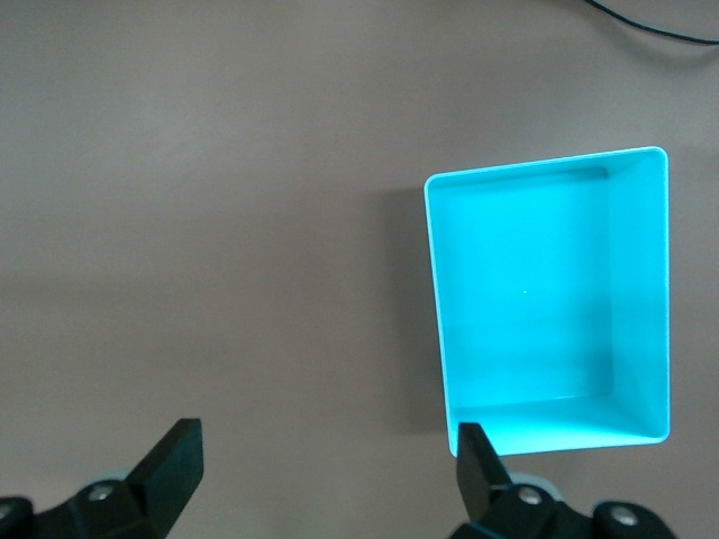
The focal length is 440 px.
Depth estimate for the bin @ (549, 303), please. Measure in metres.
0.562 m

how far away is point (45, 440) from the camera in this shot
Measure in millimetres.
634 mm

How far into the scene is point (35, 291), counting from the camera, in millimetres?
595 mm

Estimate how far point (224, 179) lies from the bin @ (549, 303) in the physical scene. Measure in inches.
17.7 in

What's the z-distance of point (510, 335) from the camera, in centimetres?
57.2 cm

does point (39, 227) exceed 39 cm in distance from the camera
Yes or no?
yes

